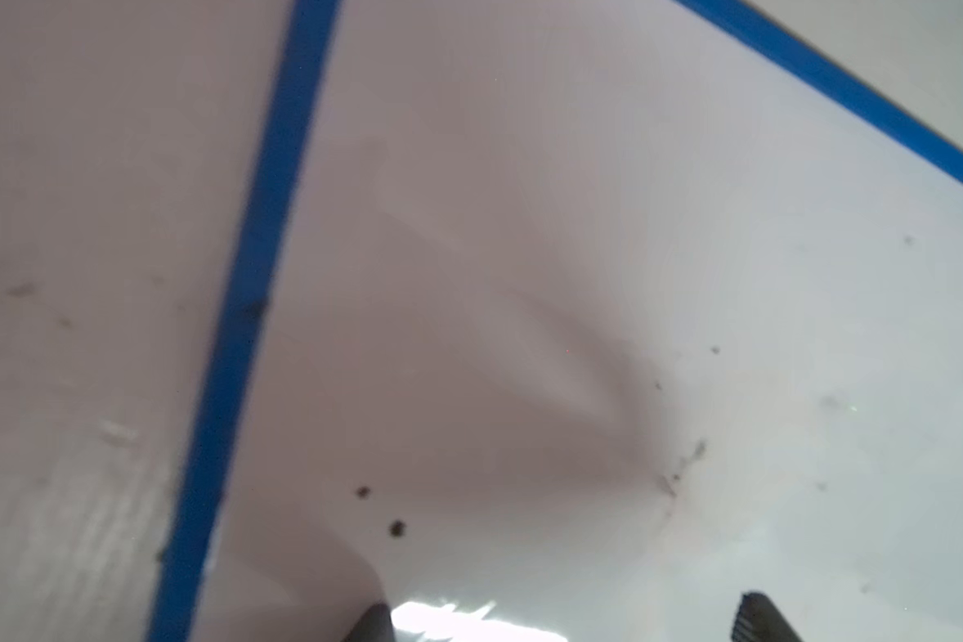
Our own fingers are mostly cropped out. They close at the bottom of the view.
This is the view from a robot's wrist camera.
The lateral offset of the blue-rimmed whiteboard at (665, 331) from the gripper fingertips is 2.5 centimeters right.
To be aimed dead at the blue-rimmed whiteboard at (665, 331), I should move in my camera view up.
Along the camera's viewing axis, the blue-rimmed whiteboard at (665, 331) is 11.2 centimeters out.
